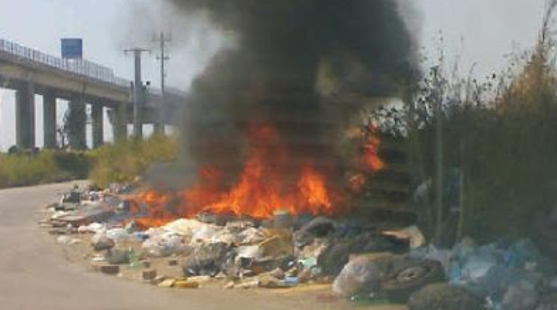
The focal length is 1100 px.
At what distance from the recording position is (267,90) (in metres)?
19.5

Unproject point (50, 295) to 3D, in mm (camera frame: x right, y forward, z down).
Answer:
(-2500, 12071, 1533)

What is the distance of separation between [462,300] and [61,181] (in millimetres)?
45383

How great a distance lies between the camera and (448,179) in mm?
13853

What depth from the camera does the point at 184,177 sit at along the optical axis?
22353 mm

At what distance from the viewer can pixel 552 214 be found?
1231cm

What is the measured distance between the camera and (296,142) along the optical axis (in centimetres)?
1880

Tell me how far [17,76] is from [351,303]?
5014 cm

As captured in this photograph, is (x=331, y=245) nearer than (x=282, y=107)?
Yes

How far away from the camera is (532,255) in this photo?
11220 mm

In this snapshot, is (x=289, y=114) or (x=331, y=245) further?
(x=289, y=114)

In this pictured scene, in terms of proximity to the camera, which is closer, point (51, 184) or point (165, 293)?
point (165, 293)

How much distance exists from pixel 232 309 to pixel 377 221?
15.9 ft

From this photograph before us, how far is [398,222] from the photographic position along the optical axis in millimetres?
15024

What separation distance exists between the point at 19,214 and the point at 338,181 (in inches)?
449

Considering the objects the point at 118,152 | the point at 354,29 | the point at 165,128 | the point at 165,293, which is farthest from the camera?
the point at 118,152

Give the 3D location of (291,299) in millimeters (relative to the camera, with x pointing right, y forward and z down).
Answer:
(140, 11504, 1503)

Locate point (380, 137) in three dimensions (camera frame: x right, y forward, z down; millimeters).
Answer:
(1460, 15800, -256)

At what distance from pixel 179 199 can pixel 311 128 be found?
13.1 ft

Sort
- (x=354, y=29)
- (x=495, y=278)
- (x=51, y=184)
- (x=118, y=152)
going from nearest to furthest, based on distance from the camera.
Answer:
(x=495, y=278), (x=354, y=29), (x=118, y=152), (x=51, y=184)

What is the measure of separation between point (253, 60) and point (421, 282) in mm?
9298

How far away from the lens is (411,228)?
47.9ft

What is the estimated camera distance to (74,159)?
5776cm
